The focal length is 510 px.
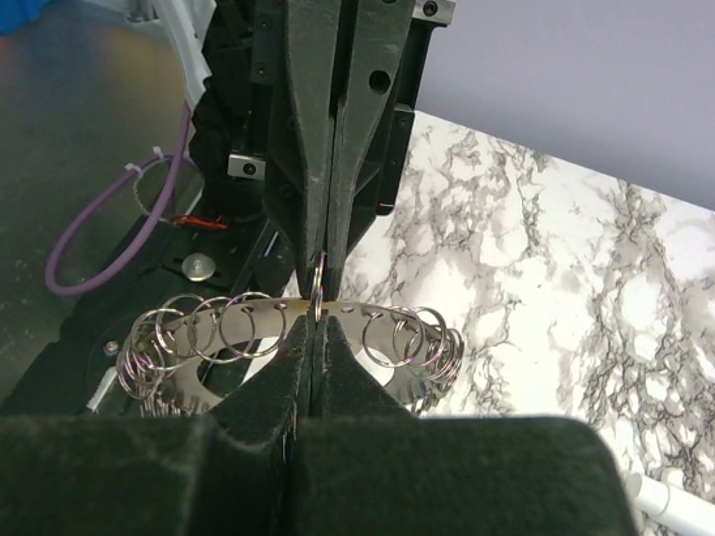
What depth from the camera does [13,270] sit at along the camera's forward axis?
0.428 m

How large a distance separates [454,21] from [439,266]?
0.302 meters

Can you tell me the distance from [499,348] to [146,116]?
451mm

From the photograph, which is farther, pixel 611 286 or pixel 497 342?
pixel 611 286

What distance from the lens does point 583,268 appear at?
1.838 ft

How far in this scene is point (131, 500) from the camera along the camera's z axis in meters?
0.030

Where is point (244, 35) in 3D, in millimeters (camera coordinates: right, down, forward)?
(-71, -146, 316)

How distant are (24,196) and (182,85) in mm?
228

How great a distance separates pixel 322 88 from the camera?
0.183m

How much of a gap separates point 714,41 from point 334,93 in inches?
22.09

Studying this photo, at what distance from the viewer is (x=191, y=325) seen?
0.177 meters

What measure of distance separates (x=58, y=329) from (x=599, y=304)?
50.9 centimetres

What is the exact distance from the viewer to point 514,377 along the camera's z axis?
18.35 inches

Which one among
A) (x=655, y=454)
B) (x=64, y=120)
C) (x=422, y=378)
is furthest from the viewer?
(x=64, y=120)

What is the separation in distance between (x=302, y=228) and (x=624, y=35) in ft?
1.841

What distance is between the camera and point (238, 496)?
4.9 cm

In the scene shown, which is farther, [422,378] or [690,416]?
[690,416]

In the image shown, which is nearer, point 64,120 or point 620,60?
point 64,120

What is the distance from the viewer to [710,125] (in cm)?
61.9

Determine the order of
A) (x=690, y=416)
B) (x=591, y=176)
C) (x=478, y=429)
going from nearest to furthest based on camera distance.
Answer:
1. (x=478, y=429)
2. (x=690, y=416)
3. (x=591, y=176)

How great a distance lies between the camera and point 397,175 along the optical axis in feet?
0.763

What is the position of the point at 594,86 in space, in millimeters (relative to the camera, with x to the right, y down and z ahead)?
(286, -219, 619)

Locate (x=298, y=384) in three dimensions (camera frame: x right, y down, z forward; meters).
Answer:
(-0.011, 0.022, 0.097)
